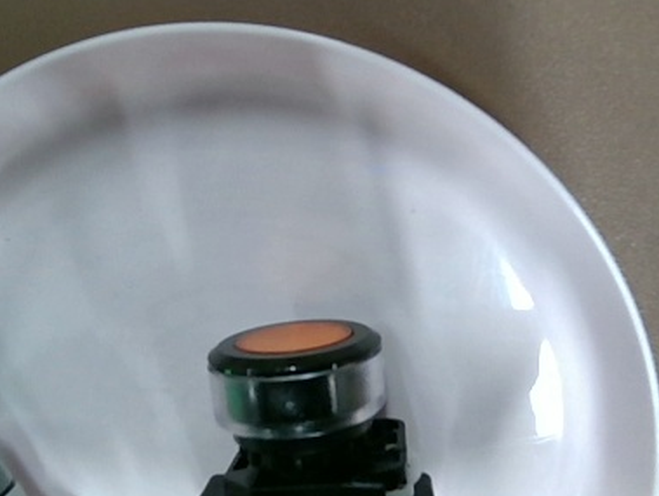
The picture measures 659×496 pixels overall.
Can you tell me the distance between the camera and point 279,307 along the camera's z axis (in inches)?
6.09

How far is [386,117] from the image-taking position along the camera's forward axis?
0.135 metres

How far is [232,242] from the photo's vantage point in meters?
0.153

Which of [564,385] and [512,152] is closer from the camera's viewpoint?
[512,152]

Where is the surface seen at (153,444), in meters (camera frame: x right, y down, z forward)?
(-0.043, 0.048, 0.165)

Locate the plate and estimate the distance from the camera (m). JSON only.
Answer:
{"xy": [326, 159], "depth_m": 0.146}

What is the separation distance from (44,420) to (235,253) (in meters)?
0.065

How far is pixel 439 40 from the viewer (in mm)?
142

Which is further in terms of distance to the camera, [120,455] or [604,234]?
[120,455]

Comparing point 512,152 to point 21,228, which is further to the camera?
point 21,228

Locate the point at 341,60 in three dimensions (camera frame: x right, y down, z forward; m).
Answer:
(0.002, -0.036, 0.130)

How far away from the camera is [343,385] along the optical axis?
12.4 centimetres

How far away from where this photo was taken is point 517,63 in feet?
0.464

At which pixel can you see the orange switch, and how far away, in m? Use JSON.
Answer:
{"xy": [296, 383], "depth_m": 0.122}

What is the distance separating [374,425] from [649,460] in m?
0.058

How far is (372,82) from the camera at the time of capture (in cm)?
13.0

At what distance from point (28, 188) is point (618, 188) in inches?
5.11

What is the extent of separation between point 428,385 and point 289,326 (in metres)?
0.035

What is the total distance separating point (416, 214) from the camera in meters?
0.146
